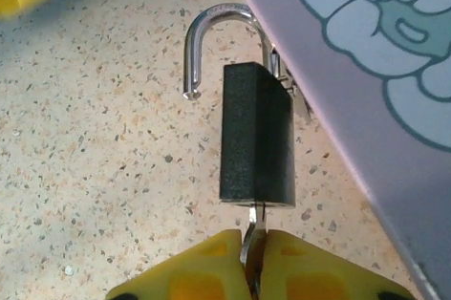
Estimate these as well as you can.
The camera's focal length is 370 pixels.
How far away does the key located at [253, 237] sit from the point where this was shot?
About 3.2 in.
Which way should you move, and how far in each direction, so you point directly at the key located at [253, 237]?
Left by 0.0 in, up by 0.5 in.
Quick one: gripper-relative move to the padlock located at [256, 135], all three components?
Right by 0.0 in, up by 1.4 in, back by 0.0 in.
